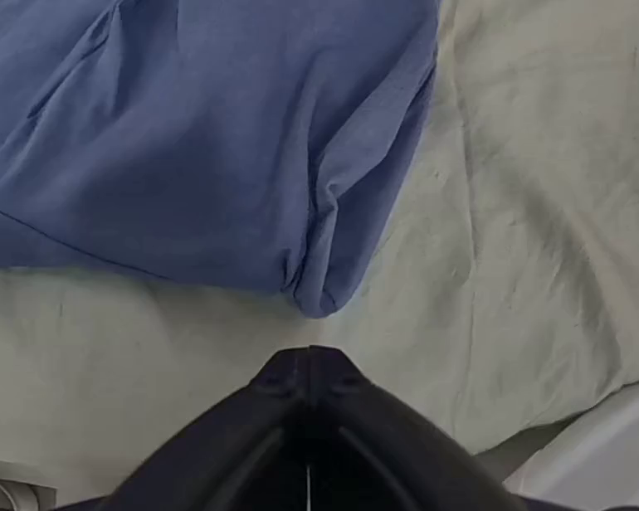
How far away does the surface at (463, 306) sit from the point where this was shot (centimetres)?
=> about 17 centimetres
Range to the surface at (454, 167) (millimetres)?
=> about 183 millimetres
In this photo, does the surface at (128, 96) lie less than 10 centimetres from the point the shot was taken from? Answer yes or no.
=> no
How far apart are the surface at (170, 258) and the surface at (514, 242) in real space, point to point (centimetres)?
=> about 13 centimetres
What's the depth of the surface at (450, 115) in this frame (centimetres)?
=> about 19 centimetres
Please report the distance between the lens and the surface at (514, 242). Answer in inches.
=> about 7 inches
